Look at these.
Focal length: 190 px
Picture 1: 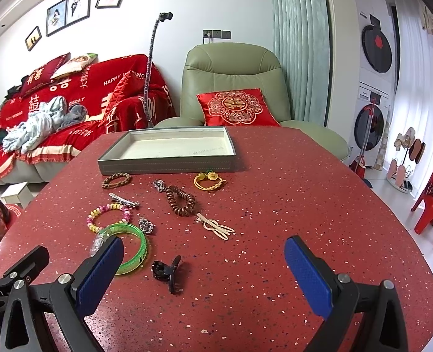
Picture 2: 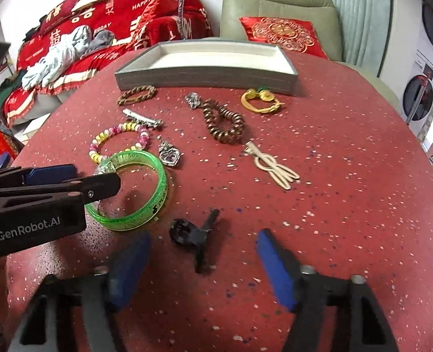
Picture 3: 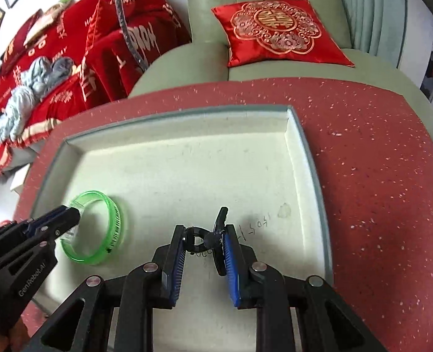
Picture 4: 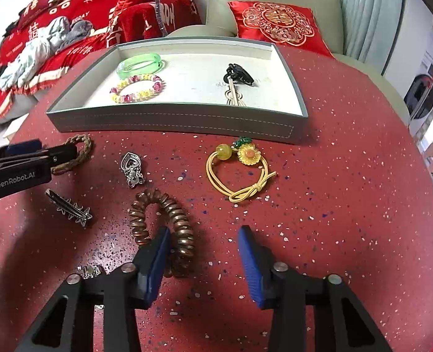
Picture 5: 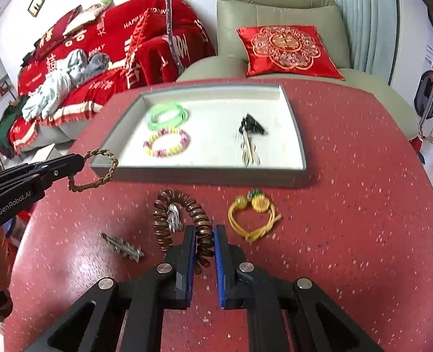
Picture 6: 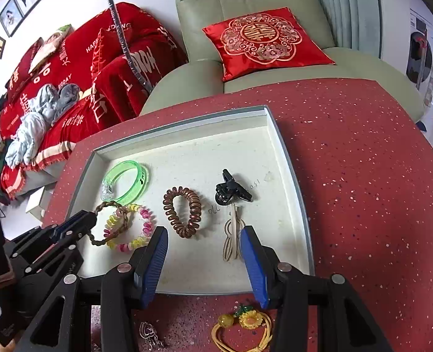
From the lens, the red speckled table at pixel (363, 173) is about 18 centimetres away.
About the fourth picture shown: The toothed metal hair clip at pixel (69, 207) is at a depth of 13 centimetres.
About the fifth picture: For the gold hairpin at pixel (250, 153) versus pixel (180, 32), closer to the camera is the gold hairpin at pixel (250, 153).
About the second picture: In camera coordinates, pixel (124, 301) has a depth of 6 centimetres.
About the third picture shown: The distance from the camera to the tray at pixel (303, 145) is 14 centimetres.
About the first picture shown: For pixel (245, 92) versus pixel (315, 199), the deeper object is pixel (245, 92).
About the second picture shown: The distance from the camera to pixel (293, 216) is 14 centimetres.
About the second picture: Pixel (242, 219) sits 14 centimetres from the camera.
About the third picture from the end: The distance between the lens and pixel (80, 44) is 70 centimetres.
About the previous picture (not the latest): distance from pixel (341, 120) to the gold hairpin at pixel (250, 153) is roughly 21 centimetres
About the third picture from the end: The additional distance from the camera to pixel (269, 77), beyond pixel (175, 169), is 9 centimetres.
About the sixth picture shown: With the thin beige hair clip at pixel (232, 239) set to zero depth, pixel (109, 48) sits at 45 centimetres.
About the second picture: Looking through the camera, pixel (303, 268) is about 8 centimetres away.
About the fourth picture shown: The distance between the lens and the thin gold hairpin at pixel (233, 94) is 21 centimetres.
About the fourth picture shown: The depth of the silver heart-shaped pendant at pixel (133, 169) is 15 centimetres.
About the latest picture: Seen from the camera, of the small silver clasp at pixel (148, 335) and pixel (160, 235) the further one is the small silver clasp at pixel (148, 335).
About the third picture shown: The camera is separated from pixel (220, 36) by 66 centimetres.
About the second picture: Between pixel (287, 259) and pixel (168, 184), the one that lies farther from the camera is pixel (168, 184).
